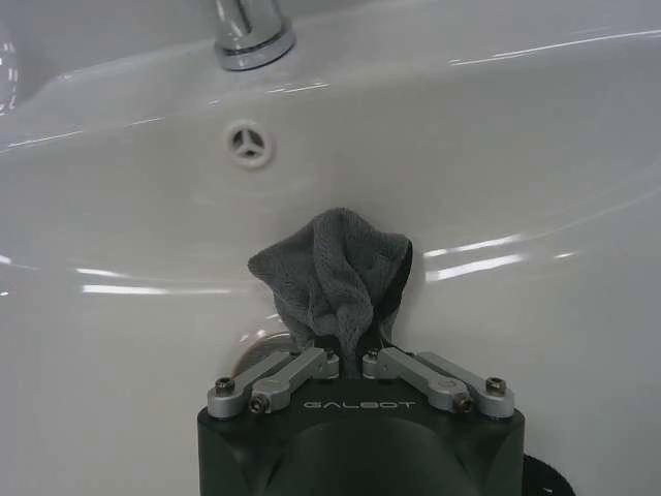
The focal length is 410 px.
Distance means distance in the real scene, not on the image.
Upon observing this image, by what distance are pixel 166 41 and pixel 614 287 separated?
1.055 feet

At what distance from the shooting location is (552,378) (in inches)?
7.69

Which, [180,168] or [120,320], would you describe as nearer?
[180,168]

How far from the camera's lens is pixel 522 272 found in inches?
8.19

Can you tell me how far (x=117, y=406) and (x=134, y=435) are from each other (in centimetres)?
2.6

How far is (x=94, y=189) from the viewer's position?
0.865 ft

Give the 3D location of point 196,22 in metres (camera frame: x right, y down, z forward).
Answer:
(-0.089, -0.157, 0.273)

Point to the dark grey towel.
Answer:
[331, 274]

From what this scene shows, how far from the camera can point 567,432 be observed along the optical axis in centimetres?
18.8

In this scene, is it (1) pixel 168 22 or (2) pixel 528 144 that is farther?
(1) pixel 168 22

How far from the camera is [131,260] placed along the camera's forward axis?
288 millimetres

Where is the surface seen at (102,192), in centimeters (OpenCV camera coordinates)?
(-14.8, -3.9, 26.4)

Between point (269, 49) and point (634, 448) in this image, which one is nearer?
point (634, 448)

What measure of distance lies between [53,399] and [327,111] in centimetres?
26.3

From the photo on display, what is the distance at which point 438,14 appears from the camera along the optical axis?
23.0cm

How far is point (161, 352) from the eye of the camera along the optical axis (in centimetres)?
27.0

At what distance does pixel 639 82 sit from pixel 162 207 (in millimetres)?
264

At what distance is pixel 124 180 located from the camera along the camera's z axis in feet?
0.842
